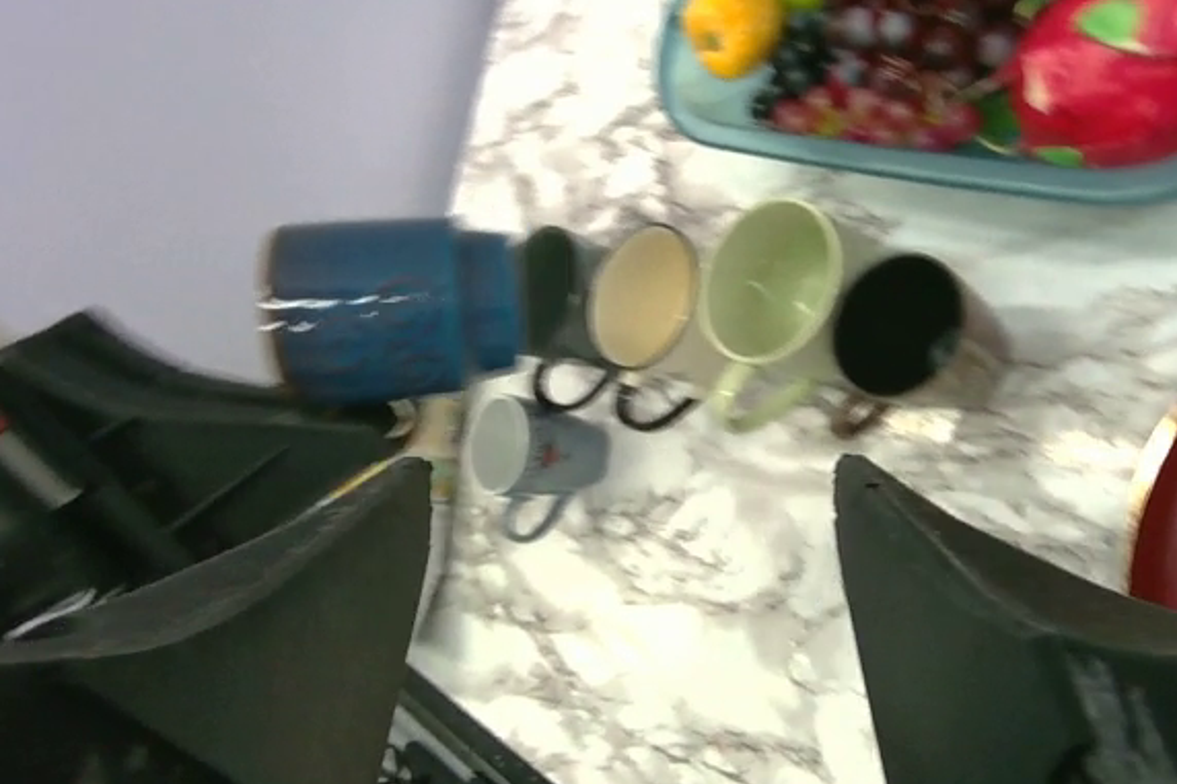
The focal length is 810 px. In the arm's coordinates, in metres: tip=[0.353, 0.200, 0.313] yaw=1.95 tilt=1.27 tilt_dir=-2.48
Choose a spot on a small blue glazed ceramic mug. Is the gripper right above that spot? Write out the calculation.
Small blue glazed ceramic mug: at (396, 309)
Spot straight below the gripper: (1095, 551)
Error right in the image ≈ -0.122 m
Error up in the image ≈ 0.070 m
Image right, in the arm's axes = (cos(yaw), sin(yaw)) = (cos(1.95), sin(1.95)) = (-0.370, 0.929)
Image up, in the arm's axes = (-sin(yaw), cos(yaw)) = (-0.929, -0.370)
Move = error right × image right + error up × image up = -0.122 × (-0.370, 0.929) + 0.070 × (-0.929, -0.370) = (-0.020, -0.139) m
New position = tip + move = (0.353, 0.200) + (-0.020, -0.139) = (0.333, 0.061) m
Distance to move = √((-0.020)² + (-0.139)²) = 0.140 m
Lined up (within 0.02 m)? 0.140 ≥ 0.02, so no
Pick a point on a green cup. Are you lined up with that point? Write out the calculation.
Green cup: at (785, 264)
Spot straight below the gripper: (1095, 551)
Error right in the image ≈ -0.128 m
Error up in the image ≈ 0.166 m
Image right, in the arm's axes = (cos(yaw), sin(yaw)) = (cos(1.95), sin(1.95)) = (-0.370, 0.929)
Image up, in the arm's axes = (-sin(yaw), cos(yaw)) = (-0.929, -0.370)
Move = error right × image right + error up × image up = -0.128 × (-0.370, 0.929) + 0.166 × (-0.929, -0.370) = (-0.107, -0.180) m
New position = tip + move = (0.353, 0.200) + (-0.107, -0.180) = (0.246, 0.020) m
Distance to move = √((-0.107)² + (-0.180)²) = 0.209 m
Lined up (within 0.02 m)? 0.209 ≥ 0.02, so no
